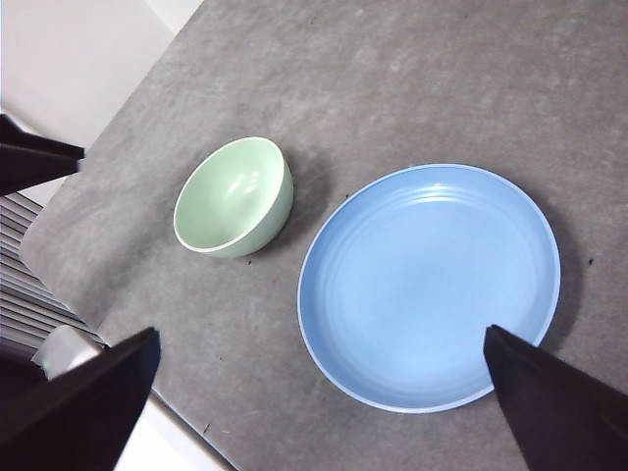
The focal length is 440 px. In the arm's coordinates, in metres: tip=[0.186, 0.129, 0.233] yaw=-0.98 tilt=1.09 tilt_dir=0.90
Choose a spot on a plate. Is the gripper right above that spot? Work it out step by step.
Plate: pixel (439, 252)
Spot straight below the gripper: (496, 464)
Offset right in the image ≈ -0.007 m
Offset up in the image ≈ 0.151 m
Image right, in the arm's axes = (cos(yaw), sin(yaw)) = (cos(-0.98), sin(-0.98)) = (0.557, -0.830)
Image up, in the arm's axes = (-sin(yaw), cos(yaw)) = (0.830, 0.557)
Move = offset right · image right + offset up · image up = -0.007 · (0.557, -0.830) + 0.151 · (0.830, 0.557) = (0.121, 0.090) m
Target = tip + move = (0.186, 0.129) + (0.121, 0.090) = (0.307, 0.219) m
Distance to move = √(0.121² + 0.090²) = 0.151 m
Lined up (within 0.02 m)? 0.151 ≥ 0.02, so no
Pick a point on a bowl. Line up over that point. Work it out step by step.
Bowl: pixel (234, 201)
Spot straight below the gripper: (496, 464)
Offset right in the image ≈ -0.227 m
Offset up in the image ≈ 0.287 m
Image right, in the arm's axes = (cos(yaw), sin(yaw)) = (cos(-0.98), sin(-0.98)) = (0.557, -0.830)
Image up, in the arm's axes = (-sin(yaw), cos(yaw)) = (0.830, 0.557)
Move = offset right · image right + offset up · image up = -0.227 · (0.557, -0.830) + 0.287 · (0.830, 0.557) = (0.112, 0.348) m
Target = tip + move = (0.186, 0.129) + (0.112, 0.348) = (0.298, 0.477) m
Distance to move = √(0.112² + 0.348²) = 0.366 m
Lined up already (within 0.02 m)? 0.366 ≥ 0.02, so no
